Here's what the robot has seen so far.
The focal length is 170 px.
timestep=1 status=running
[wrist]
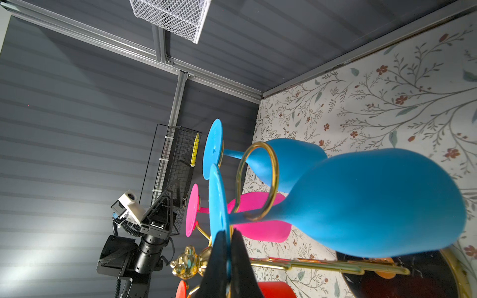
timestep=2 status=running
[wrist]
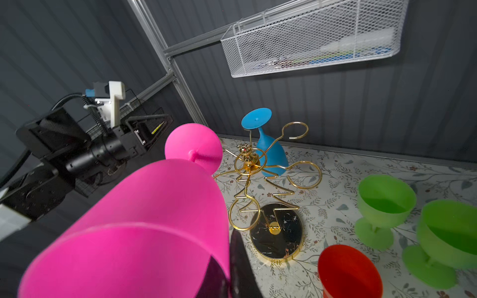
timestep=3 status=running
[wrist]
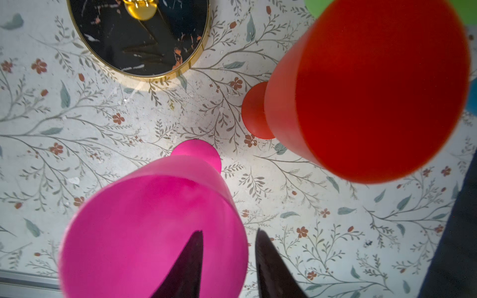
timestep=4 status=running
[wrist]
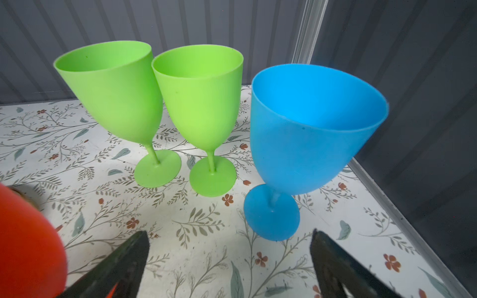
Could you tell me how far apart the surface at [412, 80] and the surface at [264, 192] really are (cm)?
around 26.0 centimeters
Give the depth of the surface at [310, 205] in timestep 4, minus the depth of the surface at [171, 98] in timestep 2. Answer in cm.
-65.0 centimeters
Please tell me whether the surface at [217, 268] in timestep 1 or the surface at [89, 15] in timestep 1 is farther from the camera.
the surface at [89, 15] in timestep 1
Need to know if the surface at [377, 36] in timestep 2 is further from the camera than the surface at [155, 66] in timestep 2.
no
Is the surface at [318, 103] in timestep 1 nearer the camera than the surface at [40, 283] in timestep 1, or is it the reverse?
the surface at [318, 103] in timestep 1
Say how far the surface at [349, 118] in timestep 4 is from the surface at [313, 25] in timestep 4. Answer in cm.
around 41.5 centimeters
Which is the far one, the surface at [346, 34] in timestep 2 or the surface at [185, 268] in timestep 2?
the surface at [346, 34] in timestep 2
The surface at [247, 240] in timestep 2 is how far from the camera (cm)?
around 51.8 centimeters
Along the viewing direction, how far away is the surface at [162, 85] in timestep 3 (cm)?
around 22.1 centimeters
